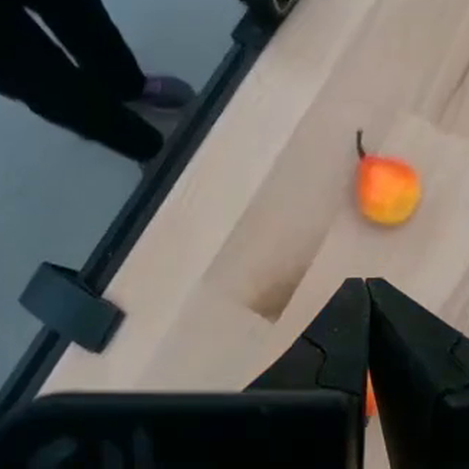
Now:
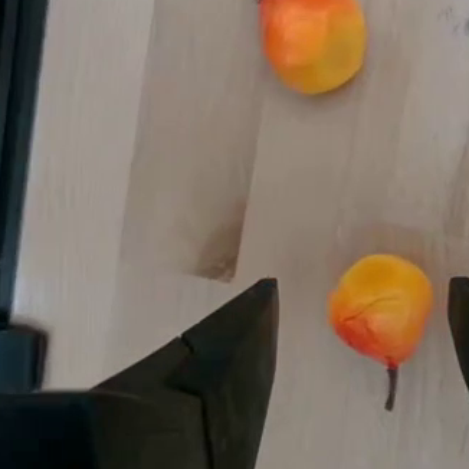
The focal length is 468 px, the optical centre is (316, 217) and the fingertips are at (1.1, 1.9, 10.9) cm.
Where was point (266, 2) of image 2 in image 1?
[366, 161]
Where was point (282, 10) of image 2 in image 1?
[376, 169]
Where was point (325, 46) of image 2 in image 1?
[395, 197]
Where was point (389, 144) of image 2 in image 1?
[411, 268]
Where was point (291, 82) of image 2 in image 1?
[368, 210]
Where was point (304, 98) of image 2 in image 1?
[368, 222]
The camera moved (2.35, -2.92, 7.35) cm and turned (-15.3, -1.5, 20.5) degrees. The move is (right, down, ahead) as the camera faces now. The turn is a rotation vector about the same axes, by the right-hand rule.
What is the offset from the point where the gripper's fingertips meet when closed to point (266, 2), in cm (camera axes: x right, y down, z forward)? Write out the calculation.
Same point in image 1: (366, 161)
Lens distortion: small
Corrected for the turn = (366, 161) rotated by (15.3, 1.5, -20.5) degrees = (334, 11)
Parallax in x = 334 − 266 = 68 px
Pixels from centre = 334 − 316 = 18 px
Depth = (focal length × move right − pixels from centre × move ahead) ÷ parallax = (468 × 2.35 − 18 × 7.35) ÷ 68 = (1099.8 − 132.3) ÷ 68 = 967.5 ÷ 68 = 14.2 cm
Right of the camera = (x − centre x) × depth ÷ focal length = (266 − 316) × 14.2 ÷ 468 = -1.5 cm
Down from the camera = (y − centre y) × depth ÷ focal length = (2 − 217) × 14.2 ÷ 468 = -6.5 cm
Offset = (right, down, depth) − fingertips = (-1.5, -6.5, 14.2) − (1.1, 1.9, 10.9) = (-2.6, -8.4, 3.3) cm
Would closing now pinch that exact spot? no
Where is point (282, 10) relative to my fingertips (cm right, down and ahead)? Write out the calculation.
Same point in image 1: (376, 169)
Lens distortion: small
Corrected for the turn = (376, 169) rotated by (15.3, 1.5, -20.5) degrees = (348, 16)
Parallax in x = 348 − 282 = 66 px
Pixels from centre = 348 − 316 = 32 px
Depth = (focal length × move right − pixels from centre × move ahead) ÷ parallax = (468 × 2.35 − 32 × 7.35) ÷ 66 = (1099.8 − 235.2) ÷ 66 = 864.6 ÷ 66 = 13.1 cm
Right of the camera = (x − centre x) × depth ÷ focal length = (282 − 316) × 13.1 ÷ 468 = -1.0 cm
Down from the camera = (y − centre y) × depth ÷ focal length = (10 − 217) × 13.1 ÷ 468 = -5.8 cm
Offset = (right, down, depth) − fingertips = (-1.0, -5.8, 13.1) − (1.1, 1.9, 10.9) = (-2.1, -7.7, 2.2) cm
Would closing now pinch that exact spot? no
